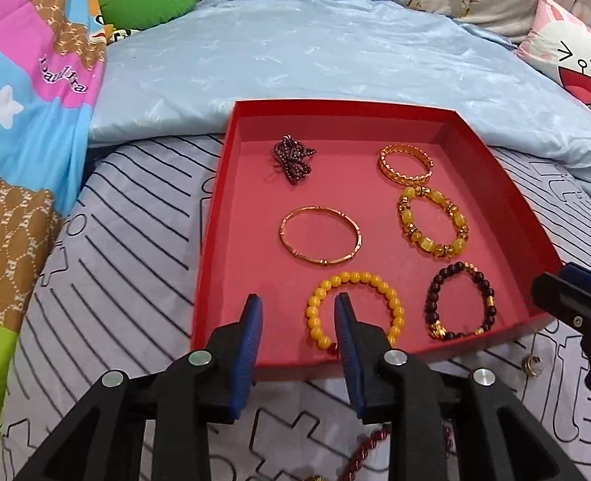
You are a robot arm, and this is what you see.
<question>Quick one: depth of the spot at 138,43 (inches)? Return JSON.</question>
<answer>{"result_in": 18.6}</answer>
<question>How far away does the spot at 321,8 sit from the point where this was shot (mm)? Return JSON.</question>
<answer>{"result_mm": 640}</answer>
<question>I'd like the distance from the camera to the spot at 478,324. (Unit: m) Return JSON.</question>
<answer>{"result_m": 0.176}</answer>
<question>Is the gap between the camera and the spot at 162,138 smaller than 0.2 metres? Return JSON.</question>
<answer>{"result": false}</answer>
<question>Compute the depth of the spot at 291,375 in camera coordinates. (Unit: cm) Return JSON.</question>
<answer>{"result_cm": 14.4}</answer>
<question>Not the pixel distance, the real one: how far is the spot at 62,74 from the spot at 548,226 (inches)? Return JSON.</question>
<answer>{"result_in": 25.7}</answer>
